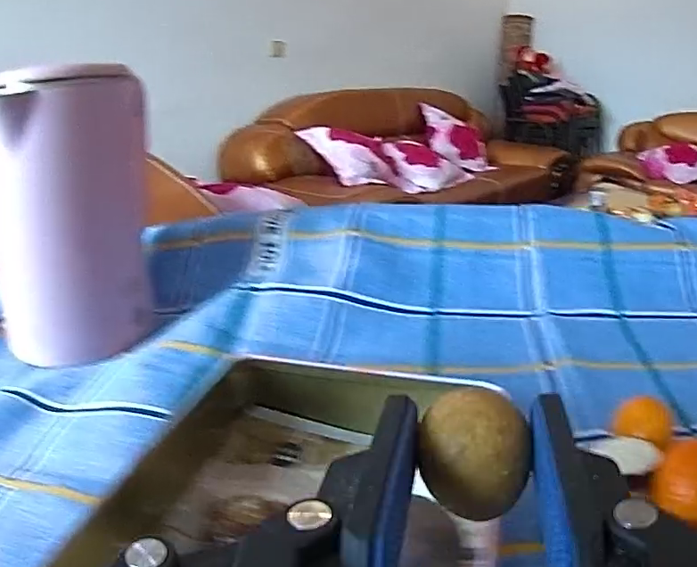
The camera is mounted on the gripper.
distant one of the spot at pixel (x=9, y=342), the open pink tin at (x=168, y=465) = The spot at pixel (x=9, y=342).
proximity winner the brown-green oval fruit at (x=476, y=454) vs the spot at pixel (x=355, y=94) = The brown-green oval fruit at (x=476, y=454).
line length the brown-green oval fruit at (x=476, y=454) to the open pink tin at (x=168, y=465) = 0.6 feet.
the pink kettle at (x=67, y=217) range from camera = 1.2 feet.
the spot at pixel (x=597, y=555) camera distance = 0.2 feet.
